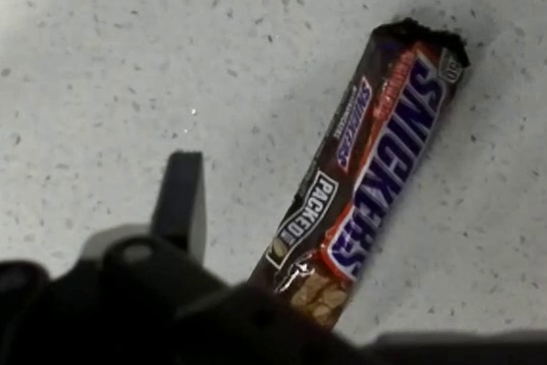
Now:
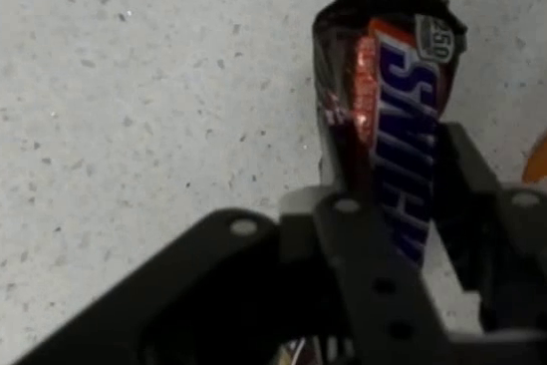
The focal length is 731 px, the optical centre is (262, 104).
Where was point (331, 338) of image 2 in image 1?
on the gripper
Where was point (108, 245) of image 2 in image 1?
[215, 233]
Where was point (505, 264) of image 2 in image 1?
on the gripper
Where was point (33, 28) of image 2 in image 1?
[193, 34]
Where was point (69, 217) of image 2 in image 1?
hidden
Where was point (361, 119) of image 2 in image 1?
moved
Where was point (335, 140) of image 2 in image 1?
on the gripper
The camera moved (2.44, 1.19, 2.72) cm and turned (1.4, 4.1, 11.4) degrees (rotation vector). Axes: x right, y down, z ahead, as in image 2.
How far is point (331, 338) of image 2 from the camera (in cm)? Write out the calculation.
In image 1: it moves with the camera, so can't triangulate
Estimated depth ~ 10.8 cm
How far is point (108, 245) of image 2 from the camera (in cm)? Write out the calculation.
In image 1: (215, 233)
Lens distortion: small
With the camera's turn undone = (215, 233) rotated by (-1.4, -4.1, -11.4) degrees = (191, 264)
Parallax in x = 191 - 108 = 83 px
Pixels from centre = 191 - 262 = -71 px
Depth = (focal length * move right - pixels from centre * move ahead) / parallax = (731 * 2.44 - (-71) * 2.72) / 83 = (1783.64 - (-193.12)) / 83 = 1976.76 / 83 = 23.8 cm
